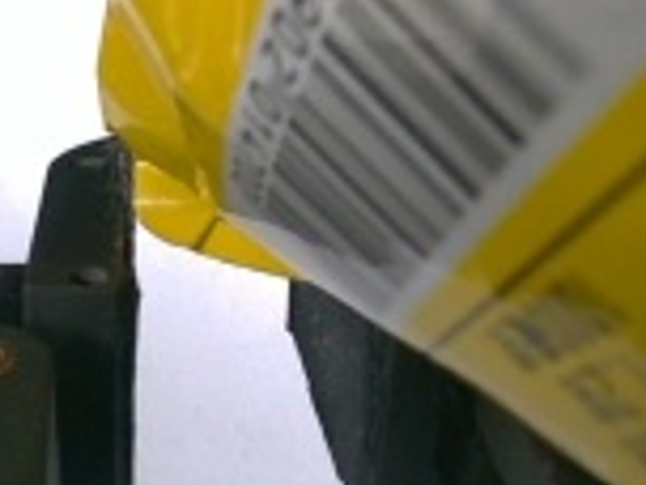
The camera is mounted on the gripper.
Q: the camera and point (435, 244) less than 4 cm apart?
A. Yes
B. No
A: B
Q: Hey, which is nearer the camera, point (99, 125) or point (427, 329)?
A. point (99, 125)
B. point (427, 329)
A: B
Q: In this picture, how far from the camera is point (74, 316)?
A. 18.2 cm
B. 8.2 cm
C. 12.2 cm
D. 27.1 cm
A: B
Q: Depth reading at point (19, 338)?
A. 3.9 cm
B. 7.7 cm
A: B
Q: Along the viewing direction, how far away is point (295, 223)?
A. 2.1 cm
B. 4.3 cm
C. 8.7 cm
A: C
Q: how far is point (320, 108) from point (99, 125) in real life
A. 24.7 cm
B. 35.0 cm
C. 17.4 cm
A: A
